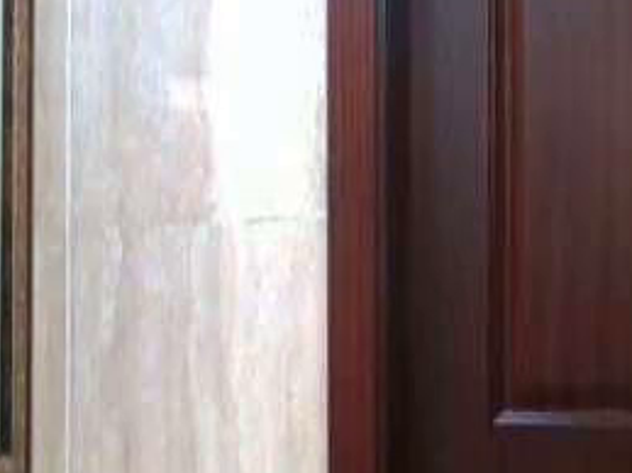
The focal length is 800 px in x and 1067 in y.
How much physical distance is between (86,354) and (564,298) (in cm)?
68.1

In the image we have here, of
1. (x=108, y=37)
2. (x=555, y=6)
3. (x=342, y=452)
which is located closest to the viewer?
(x=342, y=452)

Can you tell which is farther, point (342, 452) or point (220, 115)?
point (220, 115)

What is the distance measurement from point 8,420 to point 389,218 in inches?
20.53

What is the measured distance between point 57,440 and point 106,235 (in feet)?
0.75

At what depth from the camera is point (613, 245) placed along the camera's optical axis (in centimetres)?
104.9

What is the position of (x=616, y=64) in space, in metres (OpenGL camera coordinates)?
(0.413, 0.179, -1.076)

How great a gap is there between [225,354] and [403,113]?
1.155 feet

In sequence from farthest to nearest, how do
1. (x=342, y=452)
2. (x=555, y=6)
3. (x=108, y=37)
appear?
(x=108, y=37), (x=555, y=6), (x=342, y=452)

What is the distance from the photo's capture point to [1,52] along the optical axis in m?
1.12

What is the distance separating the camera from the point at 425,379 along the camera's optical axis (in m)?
1.12

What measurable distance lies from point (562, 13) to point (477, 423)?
0.45 meters

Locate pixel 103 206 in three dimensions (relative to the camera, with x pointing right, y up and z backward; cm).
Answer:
(-29.6, 2.8, -121.5)

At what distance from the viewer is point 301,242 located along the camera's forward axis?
1.10 m

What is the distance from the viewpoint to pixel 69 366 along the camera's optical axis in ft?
3.95

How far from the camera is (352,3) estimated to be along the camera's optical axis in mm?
1086

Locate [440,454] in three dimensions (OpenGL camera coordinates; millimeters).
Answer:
(176, -230, -1098)

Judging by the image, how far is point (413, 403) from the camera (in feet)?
3.67

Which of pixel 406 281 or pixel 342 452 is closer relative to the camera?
pixel 342 452

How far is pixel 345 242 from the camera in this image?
3.459ft

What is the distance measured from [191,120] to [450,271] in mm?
396

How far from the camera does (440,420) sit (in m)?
1.10
